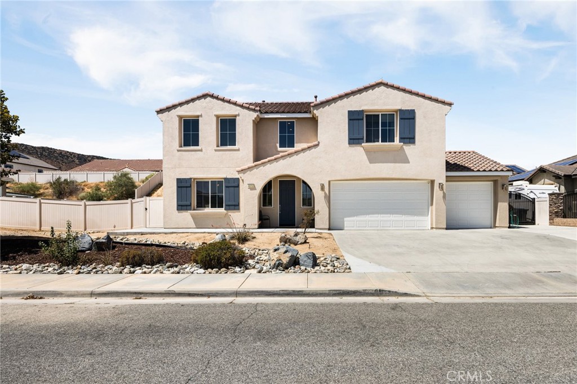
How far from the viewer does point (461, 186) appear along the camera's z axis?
56.8 ft

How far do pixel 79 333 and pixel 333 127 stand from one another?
44.1ft

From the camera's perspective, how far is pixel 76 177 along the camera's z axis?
114 feet

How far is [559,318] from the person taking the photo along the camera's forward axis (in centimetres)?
568

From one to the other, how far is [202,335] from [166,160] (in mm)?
14083

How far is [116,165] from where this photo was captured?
49.8 m

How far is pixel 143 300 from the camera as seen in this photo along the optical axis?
6934 mm

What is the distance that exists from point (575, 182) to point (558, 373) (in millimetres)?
25175

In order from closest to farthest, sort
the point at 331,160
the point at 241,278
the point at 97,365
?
the point at 97,365, the point at 241,278, the point at 331,160

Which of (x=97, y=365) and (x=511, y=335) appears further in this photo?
(x=511, y=335)

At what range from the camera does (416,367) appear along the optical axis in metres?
3.97

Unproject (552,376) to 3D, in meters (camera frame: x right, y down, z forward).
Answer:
(2.83, 1.99, 3.77)

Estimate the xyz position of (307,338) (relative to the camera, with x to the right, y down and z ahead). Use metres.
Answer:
(0.26, 2.02, 4.86)

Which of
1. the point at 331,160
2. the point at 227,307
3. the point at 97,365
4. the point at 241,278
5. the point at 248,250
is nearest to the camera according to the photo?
the point at 97,365

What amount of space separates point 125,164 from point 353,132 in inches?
1650

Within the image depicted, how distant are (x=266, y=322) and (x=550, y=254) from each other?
10357 millimetres

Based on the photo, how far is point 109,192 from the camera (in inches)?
1126

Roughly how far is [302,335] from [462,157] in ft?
54.5

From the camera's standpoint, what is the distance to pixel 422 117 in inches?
644

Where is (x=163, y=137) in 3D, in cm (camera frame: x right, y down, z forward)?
(-629, -277, 1770)

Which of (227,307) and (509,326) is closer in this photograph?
(509,326)

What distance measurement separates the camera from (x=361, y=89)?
53.8 ft

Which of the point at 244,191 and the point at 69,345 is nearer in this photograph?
the point at 69,345
